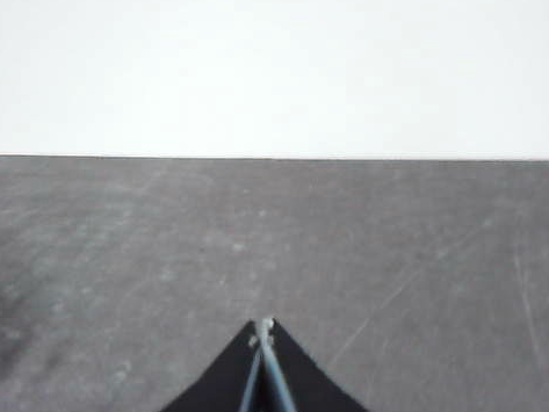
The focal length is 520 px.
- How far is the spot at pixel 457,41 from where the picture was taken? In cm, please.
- It's roughly 71.4 centimetres from the lens.
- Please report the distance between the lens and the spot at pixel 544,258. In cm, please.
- I'd estimate 52.1 centimetres.
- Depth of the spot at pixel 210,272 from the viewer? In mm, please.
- I'd estimate 510 millimetres.
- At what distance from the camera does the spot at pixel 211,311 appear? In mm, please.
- Roughly 452 millimetres from the viewpoint.
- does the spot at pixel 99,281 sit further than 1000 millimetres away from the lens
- no
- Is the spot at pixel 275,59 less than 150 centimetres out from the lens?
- yes
